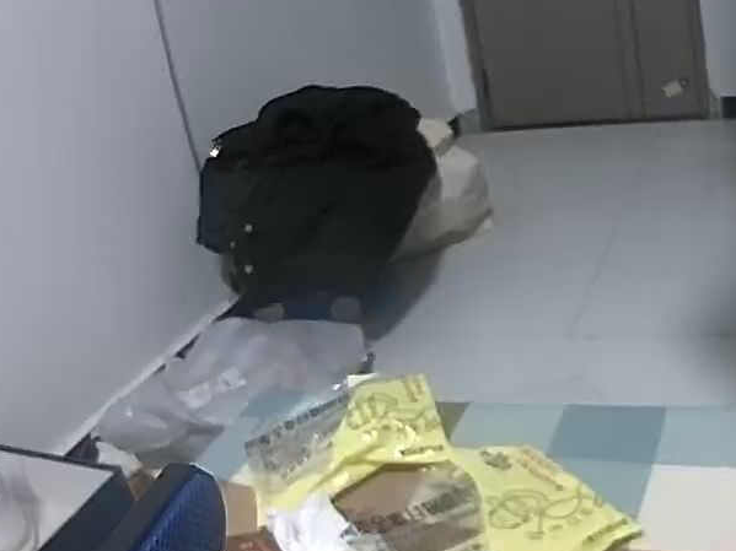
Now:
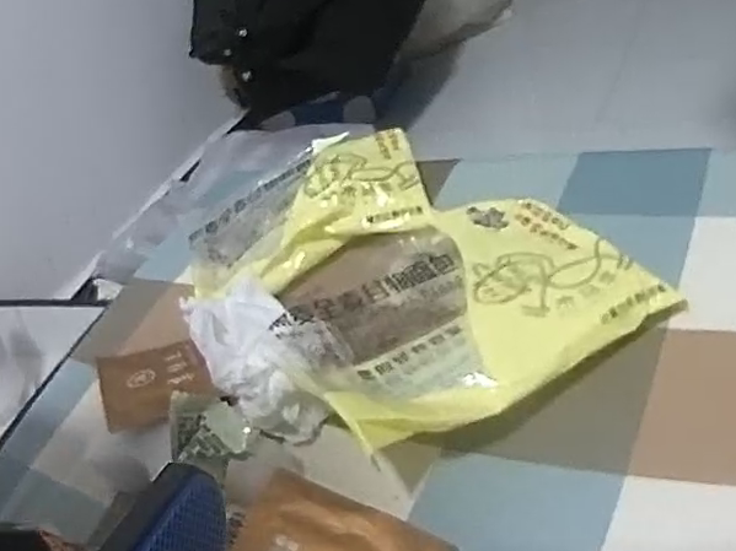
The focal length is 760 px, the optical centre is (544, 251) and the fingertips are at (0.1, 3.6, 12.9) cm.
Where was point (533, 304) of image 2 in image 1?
[533, 530]
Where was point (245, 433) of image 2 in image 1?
out of view
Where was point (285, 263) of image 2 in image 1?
[333, 479]
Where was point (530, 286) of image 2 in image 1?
[530, 516]
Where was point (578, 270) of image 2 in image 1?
[564, 506]
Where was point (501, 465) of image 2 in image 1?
out of view
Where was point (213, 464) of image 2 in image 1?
out of view
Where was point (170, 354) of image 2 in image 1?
[243, 542]
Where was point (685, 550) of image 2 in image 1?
out of view
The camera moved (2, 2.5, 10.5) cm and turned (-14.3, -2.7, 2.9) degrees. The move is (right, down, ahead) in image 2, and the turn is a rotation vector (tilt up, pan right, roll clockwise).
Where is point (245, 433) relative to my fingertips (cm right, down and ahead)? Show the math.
In image 1: out of view, so can't triangulate
Depth ~ 21.8 cm
Right of the camera ~ -9.3 cm
Down from the camera ~ 5.7 cm
Offset = (right, down, depth) - fingertips = (-9.3, 5.7, 21.8) - (0.1, 3.6, 12.9) = (-9.4, 2.1, 8.9) cm
Is that point where the fingertips would close? no
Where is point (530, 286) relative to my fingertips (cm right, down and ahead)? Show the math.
In image 1: (530, 516)
Lens distortion: small
With the camera's turn undone = (530, 516) rotated by (14.3, 2.7, -2.9) degrees = (574, 316)
Parallax in x = 574 - 530 = 44 px
Pixels from centre = 574 - 544 = 30 px
Depth = (focal length * move right - pixels from centre * move ahead) / parallax = (760 * 2 - 30 * 10.5) / 44 = (1520 - 315) / 44 = 1205 / 44 = 27.4 cm
Right of the camera = (x - centre x) * depth / focal length = (530 - 544) * 27.4 / 760 = -0.5 cm
Down from the camera = (y - centre y) * depth / focal length = (286 - 251) * 27.4 / 760 = 1.3 cm
Offset = (right, down, depth) - fingertips = (-0.5, 1.3, 27.4) - (0.1, 3.6, 12.9) = (-0.6, -2.3, 14.5) cm
Is that point where the fingertips would close? no
